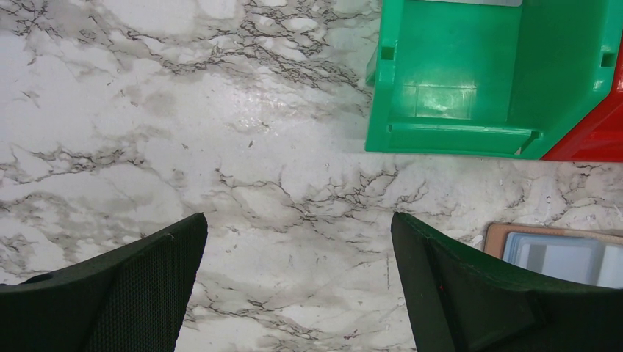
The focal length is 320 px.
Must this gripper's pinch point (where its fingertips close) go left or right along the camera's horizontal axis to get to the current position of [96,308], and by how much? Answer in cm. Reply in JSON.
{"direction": "left", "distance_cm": 4.3}

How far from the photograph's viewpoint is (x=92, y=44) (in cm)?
25.5

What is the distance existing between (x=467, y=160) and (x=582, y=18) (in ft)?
0.360

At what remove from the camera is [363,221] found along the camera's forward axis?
263 millimetres

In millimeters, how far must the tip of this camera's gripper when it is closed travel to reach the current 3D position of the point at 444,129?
117

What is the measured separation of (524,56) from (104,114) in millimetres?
328

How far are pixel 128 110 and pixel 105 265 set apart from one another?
218mm

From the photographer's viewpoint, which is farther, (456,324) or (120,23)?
(120,23)

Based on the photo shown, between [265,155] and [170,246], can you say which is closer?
[170,246]

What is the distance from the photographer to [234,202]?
0.268 m

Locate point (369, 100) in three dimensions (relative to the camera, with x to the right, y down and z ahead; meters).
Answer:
(0.043, -0.062, 0.248)

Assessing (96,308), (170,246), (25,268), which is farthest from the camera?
(25,268)

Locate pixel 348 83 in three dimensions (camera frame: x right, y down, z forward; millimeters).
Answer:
(26, -75, 247)

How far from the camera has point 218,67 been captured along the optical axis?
251 millimetres

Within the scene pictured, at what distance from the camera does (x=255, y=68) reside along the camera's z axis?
250 millimetres

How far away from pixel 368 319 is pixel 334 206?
0.347 feet

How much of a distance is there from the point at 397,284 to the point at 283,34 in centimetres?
22.3

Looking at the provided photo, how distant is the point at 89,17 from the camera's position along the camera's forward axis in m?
0.252

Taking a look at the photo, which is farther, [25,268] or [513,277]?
[25,268]

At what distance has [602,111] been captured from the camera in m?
0.175

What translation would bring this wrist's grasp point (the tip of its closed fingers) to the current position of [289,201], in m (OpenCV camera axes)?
(-0.013, -0.001, 0.116)

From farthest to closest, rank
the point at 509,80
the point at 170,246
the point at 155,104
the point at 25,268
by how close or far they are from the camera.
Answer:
the point at 25,268, the point at 155,104, the point at 509,80, the point at 170,246

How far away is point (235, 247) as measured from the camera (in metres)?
0.275

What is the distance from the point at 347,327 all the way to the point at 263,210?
0.420ft

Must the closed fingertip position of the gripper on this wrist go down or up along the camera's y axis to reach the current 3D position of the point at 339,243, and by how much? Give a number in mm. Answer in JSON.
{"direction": "down", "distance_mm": 34}

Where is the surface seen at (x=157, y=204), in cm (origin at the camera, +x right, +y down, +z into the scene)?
(-13.5, 2.1, 27.3)

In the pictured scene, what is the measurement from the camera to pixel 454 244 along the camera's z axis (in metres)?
0.101
